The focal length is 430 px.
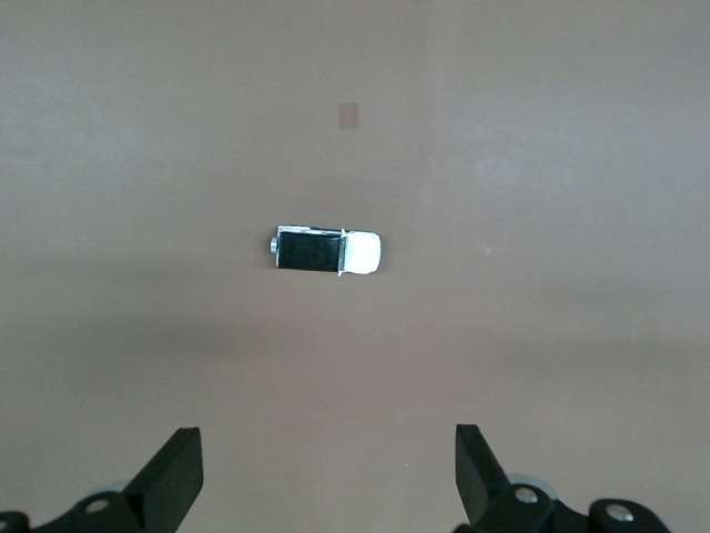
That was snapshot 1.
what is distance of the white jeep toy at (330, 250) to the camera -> 50.1 cm.
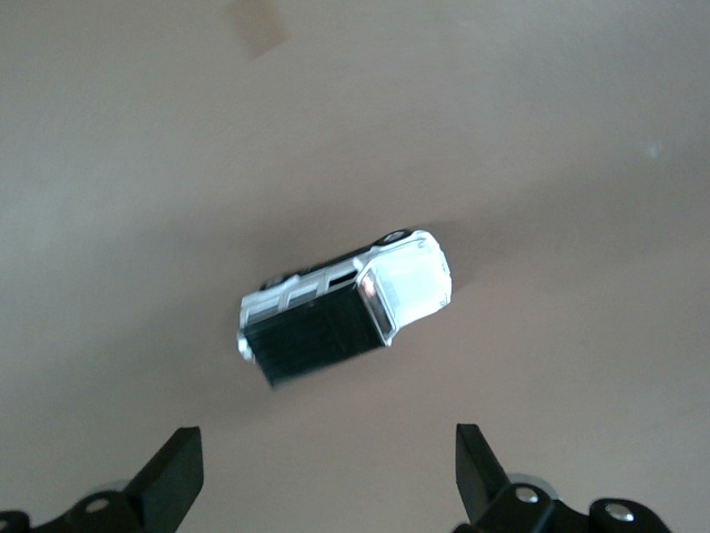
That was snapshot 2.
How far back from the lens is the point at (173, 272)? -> 27.5 cm.
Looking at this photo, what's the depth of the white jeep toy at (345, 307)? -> 23.7 cm.
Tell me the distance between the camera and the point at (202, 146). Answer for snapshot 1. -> 51.5 cm.
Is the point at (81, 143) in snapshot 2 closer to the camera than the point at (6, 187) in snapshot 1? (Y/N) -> Y.
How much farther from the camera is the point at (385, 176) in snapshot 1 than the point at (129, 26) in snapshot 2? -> 30.6 cm.
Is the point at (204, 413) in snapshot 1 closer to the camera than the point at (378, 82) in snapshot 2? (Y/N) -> N.
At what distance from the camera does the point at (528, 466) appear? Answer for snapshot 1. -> 62.0 cm.
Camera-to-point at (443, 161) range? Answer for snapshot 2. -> 25.8 cm.
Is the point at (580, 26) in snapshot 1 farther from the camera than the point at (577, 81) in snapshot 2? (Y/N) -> Y.
